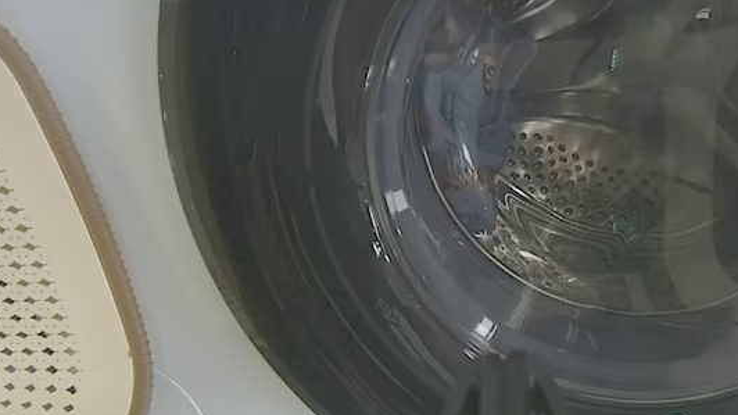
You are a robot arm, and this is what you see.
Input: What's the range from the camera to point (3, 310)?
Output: 47.2 cm
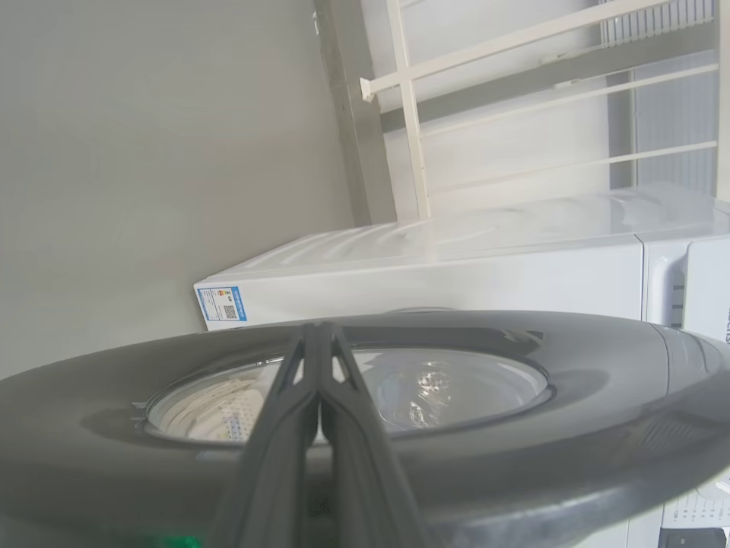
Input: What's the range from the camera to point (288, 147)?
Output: 82.6 cm
